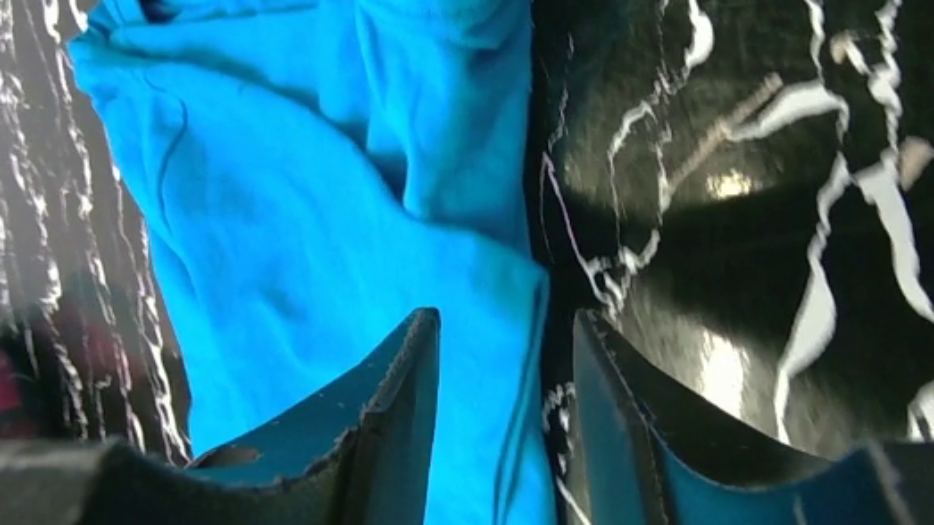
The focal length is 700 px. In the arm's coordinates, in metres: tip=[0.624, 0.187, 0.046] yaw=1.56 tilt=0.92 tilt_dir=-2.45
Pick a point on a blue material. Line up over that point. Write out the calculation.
Blue material: pixel (316, 133)
Where the gripper would land: (557, 300)
Error right in the picture ≈ -0.086 m
Error up in the picture ≈ 0.035 m
Picture right, in the arm's axes = (cos(yaw), sin(yaw)) = (cos(1.56), sin(1.56)) = (0.011, 1.000)
Picture up, in the arm's axes = (-sin(yaw), cos(yaw)) = (-1.000, 0.011)
Move = error right × picture right + error up × picture up = -0.086 × (0.011, 1.000) + 0.035 × (-1.000, 0.011) = (-0.036, -0.086) m
New position = tip + move = (0.624, 0.187) + (-0.036, -0.086) = (0.588, 0.101) m
Length of the move = √((-0.036)² + (-0.086)²) = 0.093 m
Lined up before the move (within 0.02 m)? 0.093 ≥ 0.02, so no
